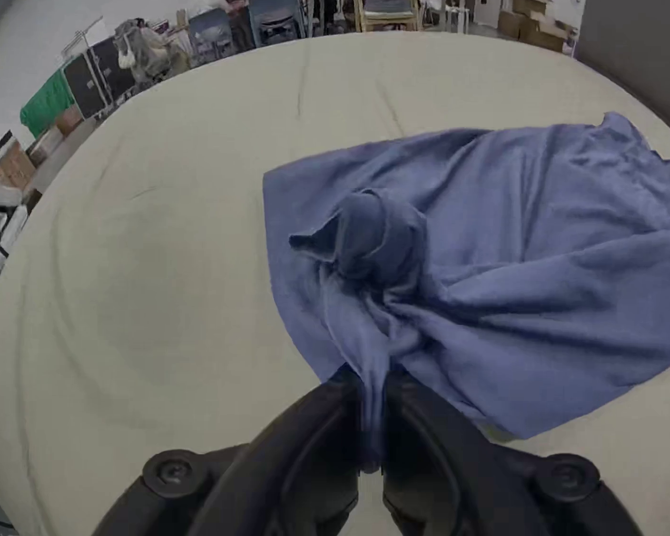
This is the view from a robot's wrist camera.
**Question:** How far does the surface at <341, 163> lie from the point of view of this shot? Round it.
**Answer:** 10 inches

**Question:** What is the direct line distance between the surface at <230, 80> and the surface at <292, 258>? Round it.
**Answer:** 24 inches

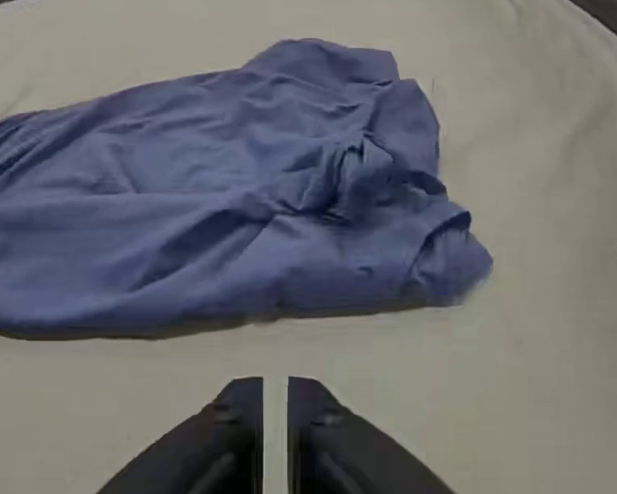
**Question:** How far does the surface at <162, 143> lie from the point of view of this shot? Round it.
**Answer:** 16 inches

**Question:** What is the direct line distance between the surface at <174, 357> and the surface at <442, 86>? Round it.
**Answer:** 16 inches

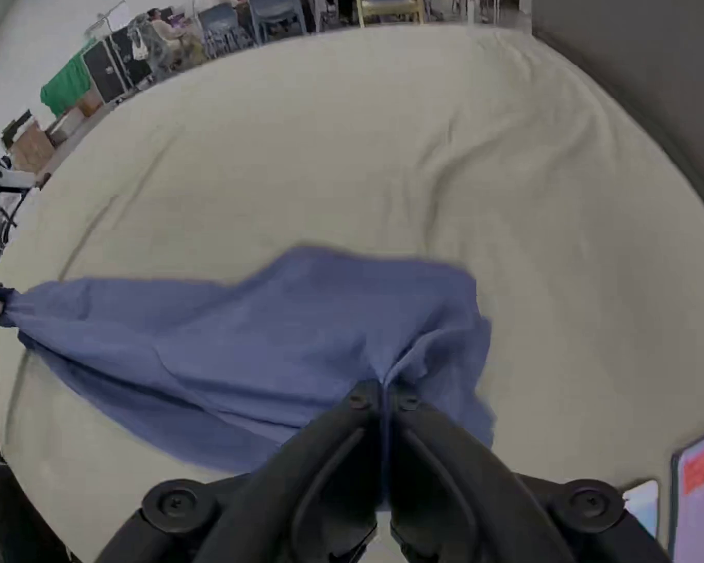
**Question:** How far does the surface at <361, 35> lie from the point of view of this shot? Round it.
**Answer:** 29 inches

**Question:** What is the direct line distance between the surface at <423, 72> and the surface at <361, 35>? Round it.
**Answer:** 19 inches

